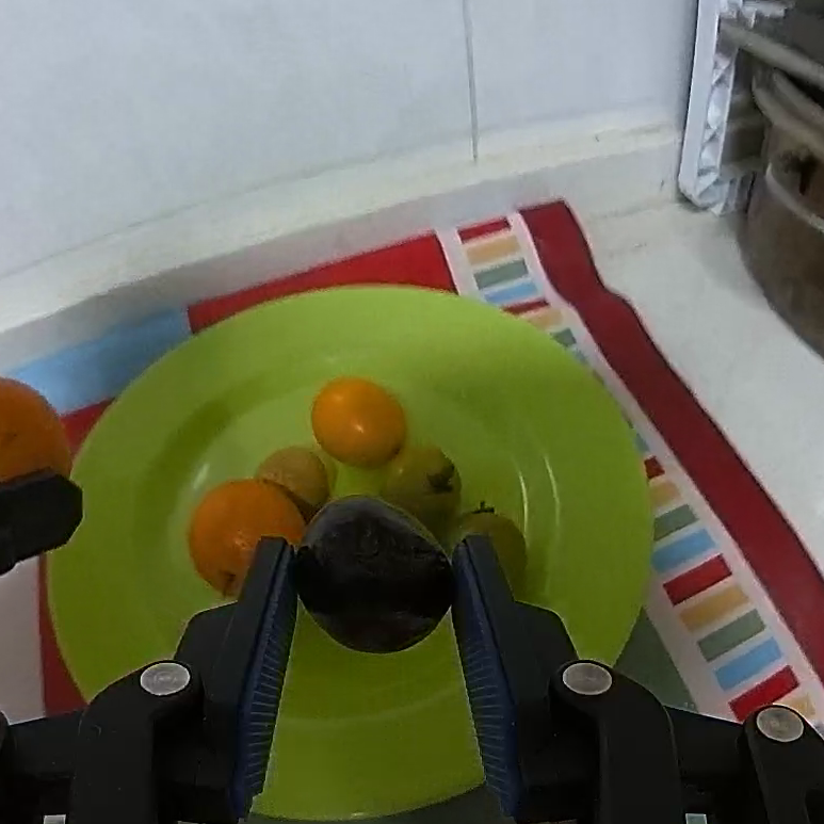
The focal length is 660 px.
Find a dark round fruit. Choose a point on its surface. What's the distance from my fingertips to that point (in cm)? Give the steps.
Where the fingertips would meet: pixel (379, 559), depth ≈ 12.9 cm
Dark round fruit: pixel (372, 576), depth ≈ 11.1 cm
Ahead = object depth − fingertip depth = 11.1 − 12.9 = -1.8 cm
Right of the fingertips ≈ -0.1 cm
Down from the fingertips ≈ -0.2 cm
Distance = √(ahead² + right² + down²) = √((-1.8)² + (-0.1)² + (-0.2)²) = 1.8 cm
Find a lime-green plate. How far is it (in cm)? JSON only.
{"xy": [372, 734], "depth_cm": 17.4}
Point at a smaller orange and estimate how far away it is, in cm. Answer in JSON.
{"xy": [236, 513], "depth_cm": 20.1}
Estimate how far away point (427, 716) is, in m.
0.176
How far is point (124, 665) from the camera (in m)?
0.193
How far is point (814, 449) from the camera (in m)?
0.229
